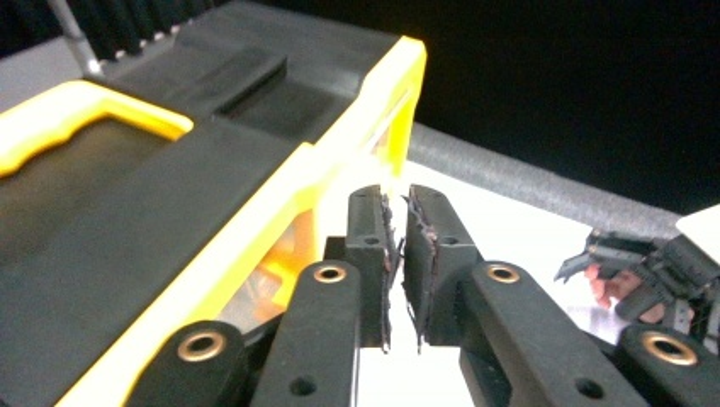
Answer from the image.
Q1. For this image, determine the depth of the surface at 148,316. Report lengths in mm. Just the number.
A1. 108

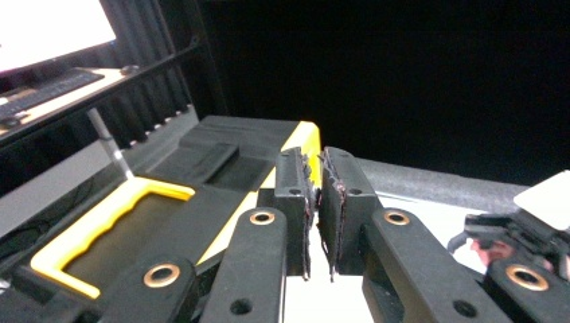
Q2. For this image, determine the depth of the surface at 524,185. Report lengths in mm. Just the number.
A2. 1297

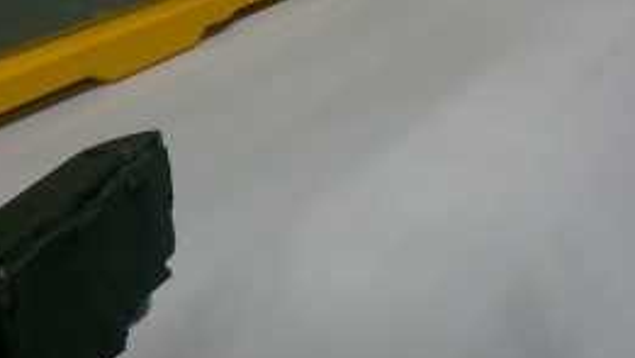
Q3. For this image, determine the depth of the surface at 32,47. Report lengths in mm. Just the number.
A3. 247

